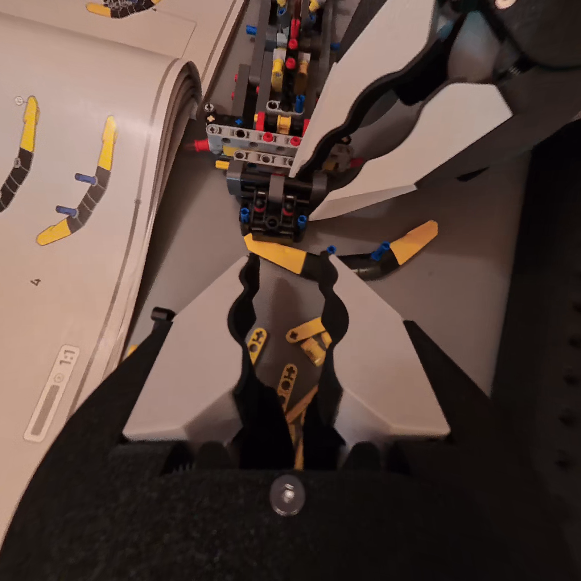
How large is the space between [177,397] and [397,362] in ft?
0.189

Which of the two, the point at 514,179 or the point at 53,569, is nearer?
the point at 53,569

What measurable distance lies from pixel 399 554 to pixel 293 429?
4.66 inches

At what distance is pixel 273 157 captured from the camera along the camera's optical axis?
0.573ft

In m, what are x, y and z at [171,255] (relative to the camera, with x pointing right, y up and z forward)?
(-0.071, 0.021, 0.175)

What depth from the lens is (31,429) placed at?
14.3 cm

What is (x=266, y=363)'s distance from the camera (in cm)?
16.4

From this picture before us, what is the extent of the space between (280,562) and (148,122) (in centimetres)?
18.9

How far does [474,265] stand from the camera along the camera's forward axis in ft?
0.632

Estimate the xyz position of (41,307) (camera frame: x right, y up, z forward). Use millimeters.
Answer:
(-133, -9, 157)

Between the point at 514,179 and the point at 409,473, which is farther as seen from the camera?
the point at 514,179

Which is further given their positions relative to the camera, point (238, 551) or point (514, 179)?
point (514, 179)

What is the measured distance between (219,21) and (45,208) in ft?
0.614

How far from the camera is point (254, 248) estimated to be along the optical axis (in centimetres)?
17.4

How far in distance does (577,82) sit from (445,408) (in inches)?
4.72

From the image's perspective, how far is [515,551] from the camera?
4.6cm

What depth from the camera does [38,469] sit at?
0.199 feet

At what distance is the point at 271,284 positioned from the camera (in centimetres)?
17.6

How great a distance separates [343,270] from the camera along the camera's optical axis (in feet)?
0.397

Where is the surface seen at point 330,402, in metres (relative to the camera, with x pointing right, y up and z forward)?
(0.011, -0.030, 0.077)

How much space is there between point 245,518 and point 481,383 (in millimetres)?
174
